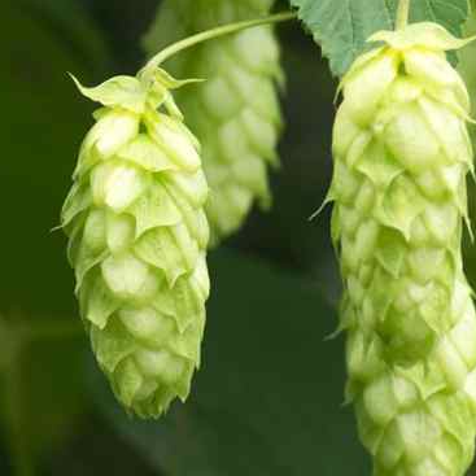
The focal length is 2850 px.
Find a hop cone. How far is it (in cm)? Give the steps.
Pixel: (140, 241)
Endpoints: (132, 78), (148, 415)
Size in pixels = sqrt((148 - 132)^2 + (415 - 78)^2) = 337 px
Real size: about 4.9 cm
Distance = focal length * real size / size in pixels = 2850 * 4.9 / 337 = 41.4 cm
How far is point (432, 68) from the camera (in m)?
0.405
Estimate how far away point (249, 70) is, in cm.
47.3
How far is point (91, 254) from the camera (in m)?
0.413
